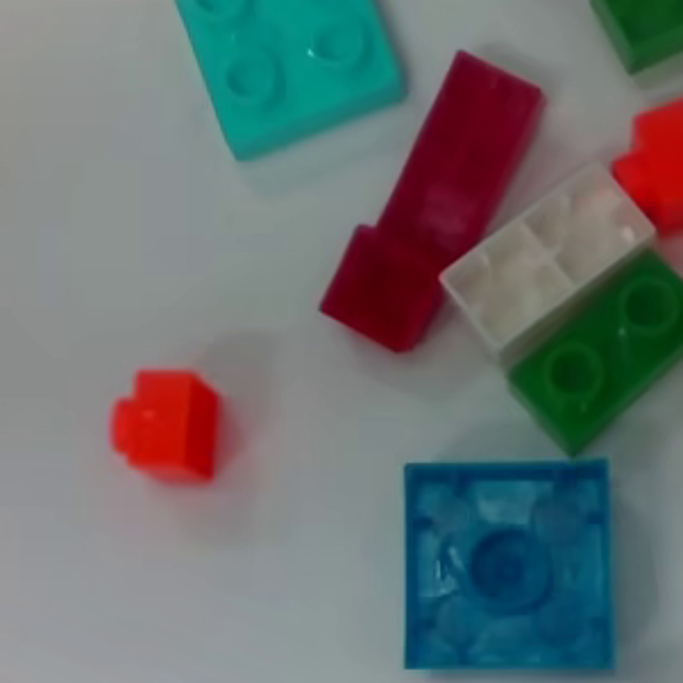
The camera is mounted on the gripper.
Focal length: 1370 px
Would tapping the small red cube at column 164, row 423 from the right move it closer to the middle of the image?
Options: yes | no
no
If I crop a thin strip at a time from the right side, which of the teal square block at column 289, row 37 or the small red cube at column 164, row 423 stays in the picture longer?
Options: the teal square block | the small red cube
the small red cube
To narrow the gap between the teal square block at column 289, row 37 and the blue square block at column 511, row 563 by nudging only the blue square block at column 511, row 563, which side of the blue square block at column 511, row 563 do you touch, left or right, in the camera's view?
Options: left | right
right
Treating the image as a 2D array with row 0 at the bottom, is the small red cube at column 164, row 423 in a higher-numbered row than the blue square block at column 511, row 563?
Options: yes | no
yes
